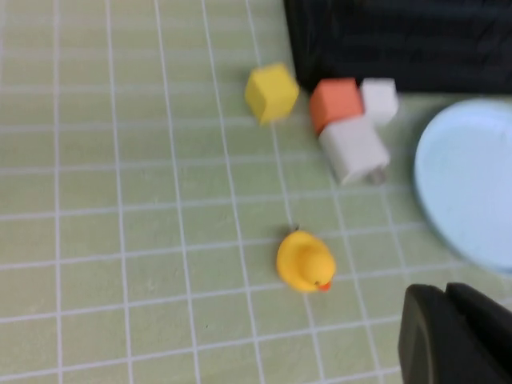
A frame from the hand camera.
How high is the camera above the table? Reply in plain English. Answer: It's 38.2cm up.
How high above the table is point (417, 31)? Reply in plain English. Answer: Its height is 2.0cm.
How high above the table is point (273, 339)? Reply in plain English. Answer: Its height is 0.0cm.
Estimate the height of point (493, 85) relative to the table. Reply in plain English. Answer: Its height is 2.1cm.
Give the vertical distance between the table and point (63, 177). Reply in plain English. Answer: Its height is 0.0cm.
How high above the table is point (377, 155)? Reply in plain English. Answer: Its height is 2.7cm.
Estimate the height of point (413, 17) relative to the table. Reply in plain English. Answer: Its height is 2.1cm.
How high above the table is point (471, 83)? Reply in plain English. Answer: Its height is 2.2cm.
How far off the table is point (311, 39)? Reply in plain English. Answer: Its height is 3.2cm.
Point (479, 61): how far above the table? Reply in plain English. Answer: It's 2.4cm up.
